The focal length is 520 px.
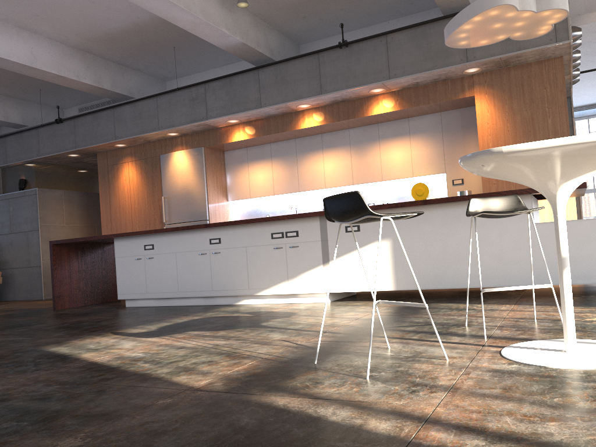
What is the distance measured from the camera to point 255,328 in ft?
13.0

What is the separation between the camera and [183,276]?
20.6ft

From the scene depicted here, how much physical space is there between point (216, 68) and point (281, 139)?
6.60 ft

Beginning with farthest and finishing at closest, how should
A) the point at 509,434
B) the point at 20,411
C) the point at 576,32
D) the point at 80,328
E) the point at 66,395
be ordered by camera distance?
the point at 576,32, the point at 80,328, the point at 66,395, the point at 20,411, the point at 509,434

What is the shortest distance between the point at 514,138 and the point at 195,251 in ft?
13.9

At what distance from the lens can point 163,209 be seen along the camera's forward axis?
9045 mm

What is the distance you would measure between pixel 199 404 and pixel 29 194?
962 cm

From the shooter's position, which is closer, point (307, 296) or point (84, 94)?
point (307, 296)

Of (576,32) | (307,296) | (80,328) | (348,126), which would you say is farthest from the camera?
(348,126)

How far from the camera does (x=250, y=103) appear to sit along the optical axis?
775cm

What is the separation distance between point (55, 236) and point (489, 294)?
8.58 meters

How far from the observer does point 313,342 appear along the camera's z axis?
318cm

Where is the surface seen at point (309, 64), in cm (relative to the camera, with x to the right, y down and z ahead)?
(-14, -241, 730)

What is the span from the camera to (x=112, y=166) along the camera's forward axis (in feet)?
31.8

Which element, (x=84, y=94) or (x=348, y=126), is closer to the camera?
(x=348, y=126)

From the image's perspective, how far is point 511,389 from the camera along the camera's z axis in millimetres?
1921

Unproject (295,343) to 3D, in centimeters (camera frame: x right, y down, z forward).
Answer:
(-15, 67, 319)

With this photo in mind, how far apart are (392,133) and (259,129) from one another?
2.13 meters

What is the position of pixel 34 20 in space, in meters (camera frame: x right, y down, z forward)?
(-3.90, -2.92, 7.03)

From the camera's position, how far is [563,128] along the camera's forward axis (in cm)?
632

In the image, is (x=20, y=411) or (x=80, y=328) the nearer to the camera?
(x=20, y=411)

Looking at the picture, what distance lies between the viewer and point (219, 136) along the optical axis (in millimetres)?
8608

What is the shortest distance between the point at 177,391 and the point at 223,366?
17.8 inches
